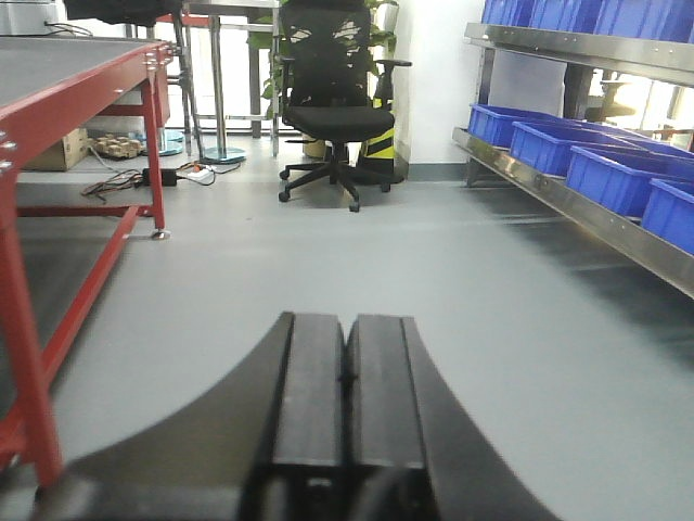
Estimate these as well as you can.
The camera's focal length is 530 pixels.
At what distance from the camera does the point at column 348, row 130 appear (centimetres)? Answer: About 257.1 centimetres.
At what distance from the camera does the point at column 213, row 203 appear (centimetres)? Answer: About 273.5 centimetres.
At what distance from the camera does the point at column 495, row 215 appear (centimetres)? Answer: About 272.2 centimetres.
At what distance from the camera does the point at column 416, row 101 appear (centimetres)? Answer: About 302.3 centimetres.
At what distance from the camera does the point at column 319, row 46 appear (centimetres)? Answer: About 286.7 centimetres.
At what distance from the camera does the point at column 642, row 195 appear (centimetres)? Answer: About 173.6 centimetres.
